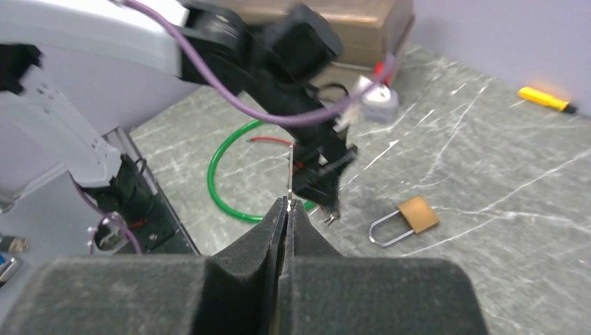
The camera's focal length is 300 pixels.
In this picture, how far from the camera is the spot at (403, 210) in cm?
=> 51.1 cm
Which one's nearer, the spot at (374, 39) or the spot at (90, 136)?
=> The spot at (90, 136)
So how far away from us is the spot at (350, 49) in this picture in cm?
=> 57.6 cm
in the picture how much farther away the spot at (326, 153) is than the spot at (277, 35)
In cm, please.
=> 6.3 cm
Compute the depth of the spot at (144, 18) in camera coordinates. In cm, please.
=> 28.4 cm
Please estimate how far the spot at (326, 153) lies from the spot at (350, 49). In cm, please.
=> 30.1 cm
